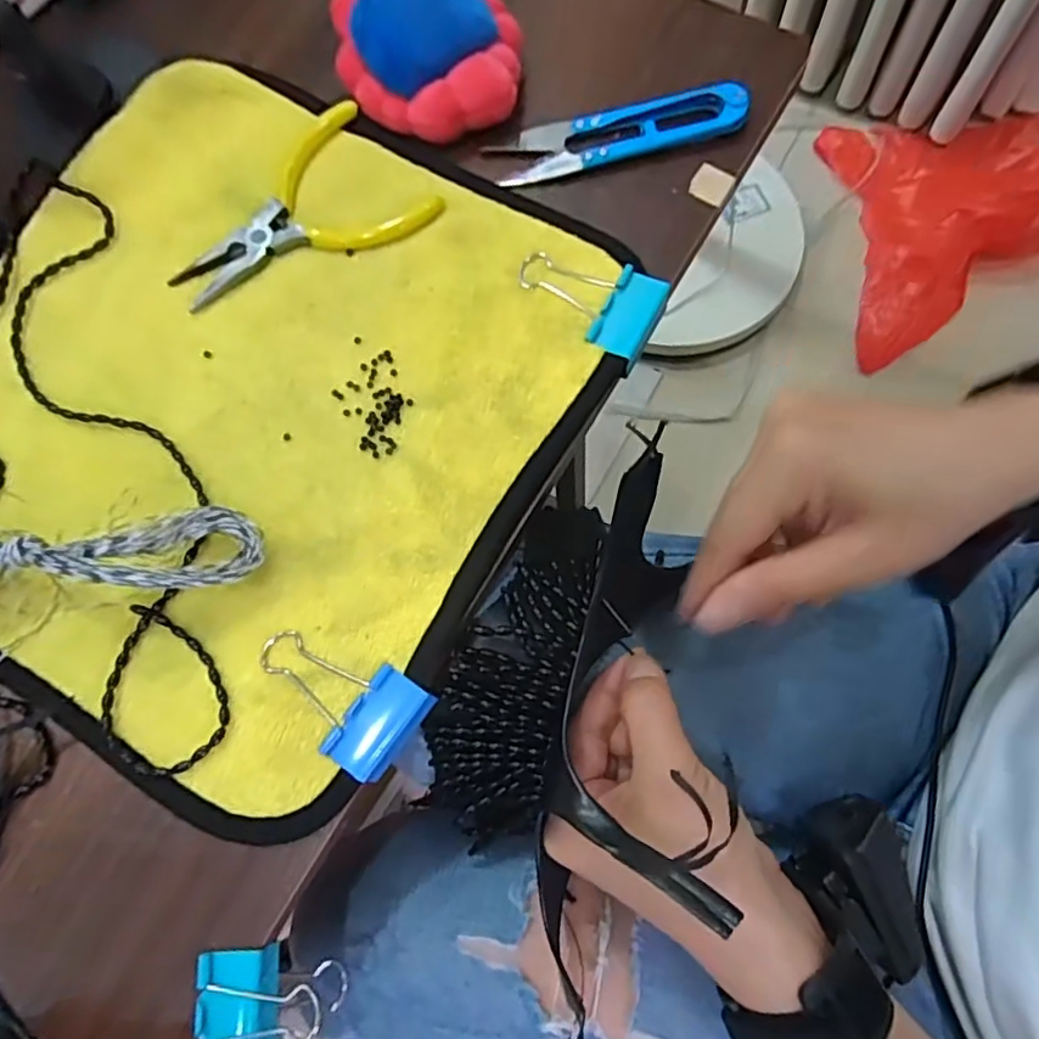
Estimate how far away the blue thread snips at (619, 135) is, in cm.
30.9
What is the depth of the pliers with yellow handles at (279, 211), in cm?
30.3
